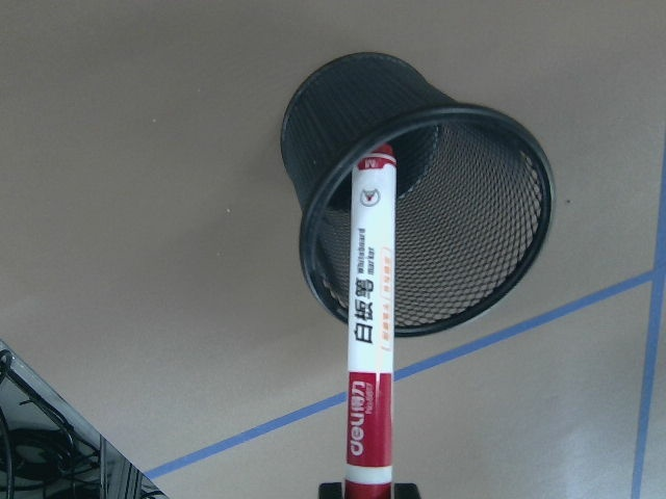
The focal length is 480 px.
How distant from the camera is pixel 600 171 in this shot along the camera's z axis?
0.296 metres

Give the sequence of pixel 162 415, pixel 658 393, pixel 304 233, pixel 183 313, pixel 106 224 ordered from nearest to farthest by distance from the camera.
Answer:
pixel 304 233
pixel 106 224
pixel 183 313
pixel 162 415
pixel 658 393

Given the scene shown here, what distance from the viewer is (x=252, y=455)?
1.254ft

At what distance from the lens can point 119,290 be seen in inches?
11.01

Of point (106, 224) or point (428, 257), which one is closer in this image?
point (428, 257)

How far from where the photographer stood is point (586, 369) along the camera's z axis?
401 mm

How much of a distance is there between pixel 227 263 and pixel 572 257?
0.757 feet

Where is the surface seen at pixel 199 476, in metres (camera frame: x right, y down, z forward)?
(-0.106, 0.179, 0.384)

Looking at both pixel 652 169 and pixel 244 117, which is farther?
pixel 652 169

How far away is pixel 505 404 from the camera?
1.336ft

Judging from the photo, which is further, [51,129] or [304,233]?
[51,129]

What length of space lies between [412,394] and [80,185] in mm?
275

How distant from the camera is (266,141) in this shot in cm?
24.8

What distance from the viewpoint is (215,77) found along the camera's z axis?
8.95 inches

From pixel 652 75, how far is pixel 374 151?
20.7 cm

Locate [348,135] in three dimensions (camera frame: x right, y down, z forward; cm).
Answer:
(0.5, -3.9, 16.1)

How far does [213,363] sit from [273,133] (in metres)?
0.163

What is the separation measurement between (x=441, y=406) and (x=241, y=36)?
1.024 ft

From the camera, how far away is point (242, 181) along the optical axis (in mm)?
258

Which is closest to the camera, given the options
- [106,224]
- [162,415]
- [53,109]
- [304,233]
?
[304,233]

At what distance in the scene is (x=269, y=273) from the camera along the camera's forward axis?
29.3 cm

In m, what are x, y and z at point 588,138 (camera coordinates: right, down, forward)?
(0.149, -0.066, 0.282)

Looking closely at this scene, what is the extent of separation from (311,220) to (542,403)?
0.349 meters
